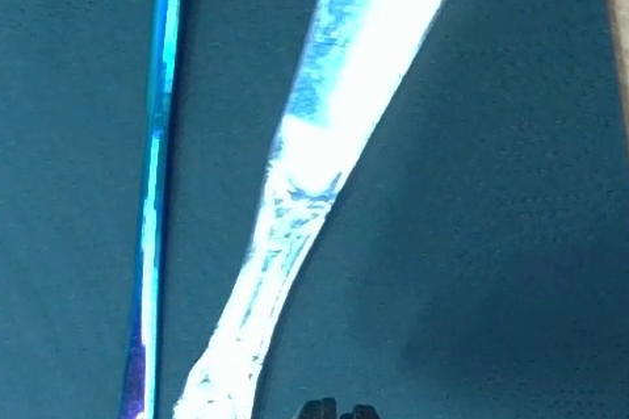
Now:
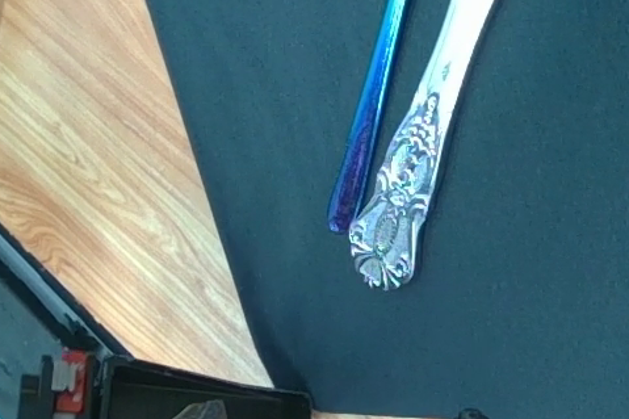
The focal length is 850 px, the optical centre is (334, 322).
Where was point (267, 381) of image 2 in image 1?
out of view
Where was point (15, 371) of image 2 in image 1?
out of view
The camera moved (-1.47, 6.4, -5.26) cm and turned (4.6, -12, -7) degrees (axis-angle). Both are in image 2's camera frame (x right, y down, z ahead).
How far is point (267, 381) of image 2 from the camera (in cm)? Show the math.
In image 1: out of view, so can't triangulate
Estimated depth ≈ 33.8 cm
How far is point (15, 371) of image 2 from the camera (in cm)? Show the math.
In image 1: out of view, so can't triangulate
Estimated depth ≈ 50.5 cm
